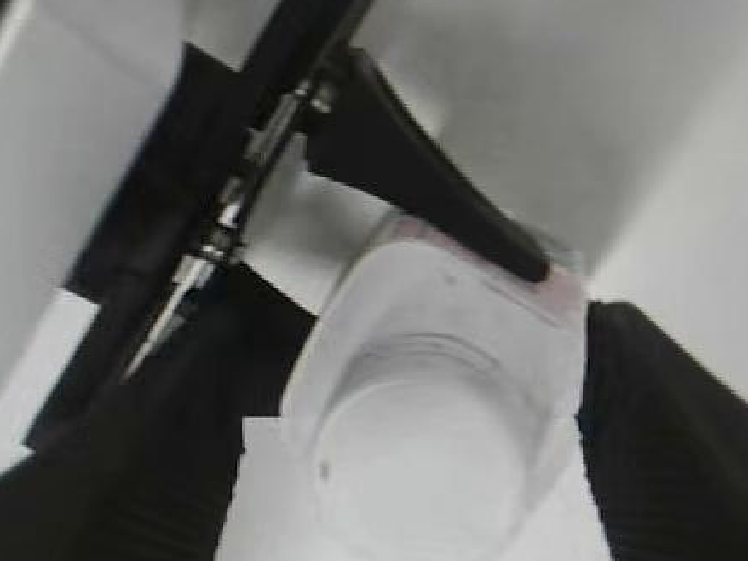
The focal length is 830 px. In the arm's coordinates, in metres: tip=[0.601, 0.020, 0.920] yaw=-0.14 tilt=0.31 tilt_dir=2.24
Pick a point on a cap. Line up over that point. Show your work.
Cap: at (428, 468)
Spot straight below the gripper: (464, 264)
Error right in the image ≈ -0.001 m
Error up in the image ≈ -0.026 m
Image right, in the arm's axes = (cos(yaw), sin(yaw)) = (cos(-0.14), sin(-0.14)) = (0.990, -0.140)
Image up, in the arm's axes = (-sin(yaw), cos(yaw)) = (0.140, 0.990)
Move = error right × image right + error up × image up = -0.001 × (0.990, -0.140) + (-0.026) × (0.140, 0.990) = (-0.005, -0.026) m
Goal = tip + move = (0.601, 0.020) + (-0.005, -0.026) = (0.596, -0.006) m
Distance to move = √((-0.005)² + (-0.026)²) = 0.026 m
Lined up before the move (within 0.02 m)? 0.026 ≥ 0.02, so no
